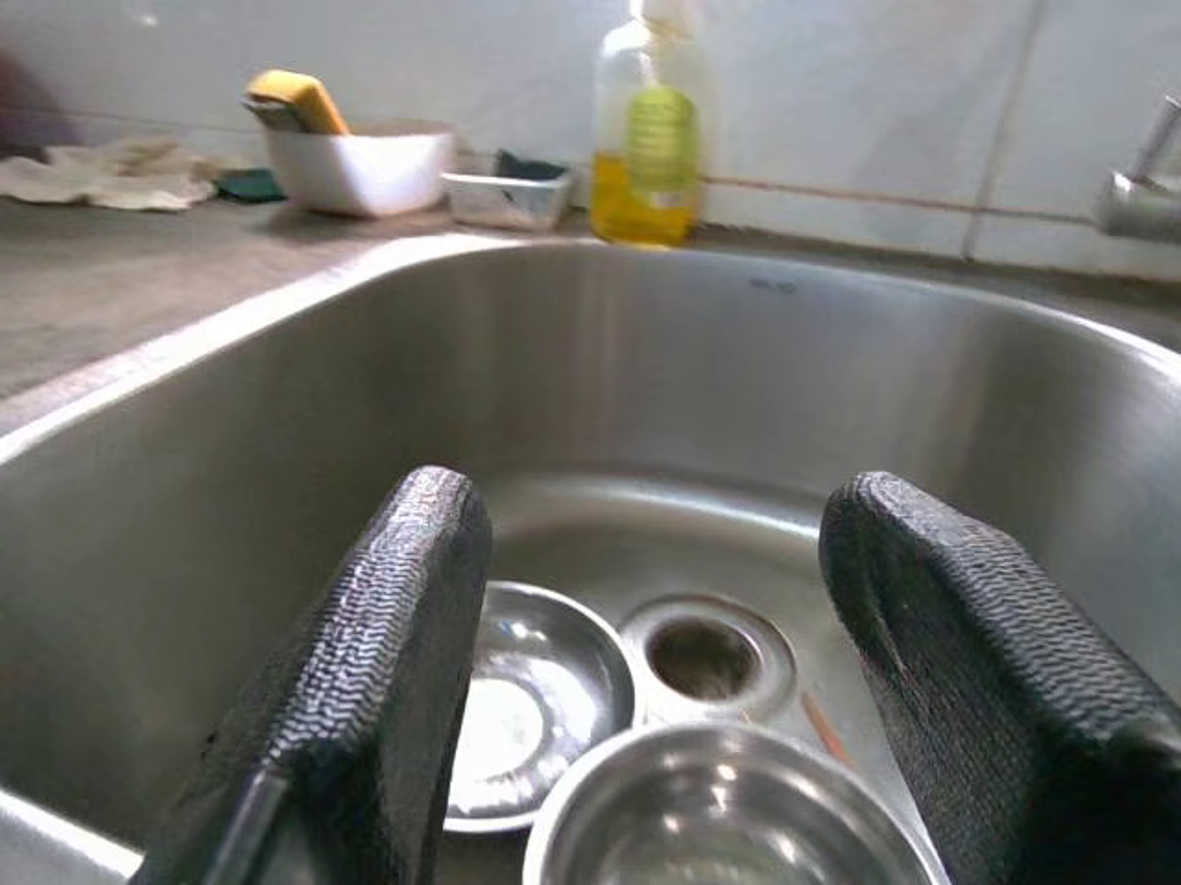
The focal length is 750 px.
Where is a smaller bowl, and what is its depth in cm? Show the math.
Position in the image: (731, 810)
Edges: (545, 802), (882, 802)
Span in the image = 882 − 545 = 337 px
Real span ≈ 13.9 cm
Depth = focal length × real span ÷ span in the image = 750 × 13.9 ÷ 337 = 30.9 cm
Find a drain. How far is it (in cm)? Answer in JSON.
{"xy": [700, 655], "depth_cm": 43.9}
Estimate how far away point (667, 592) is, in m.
0.47
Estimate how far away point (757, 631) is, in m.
0.46
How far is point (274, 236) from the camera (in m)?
0.44
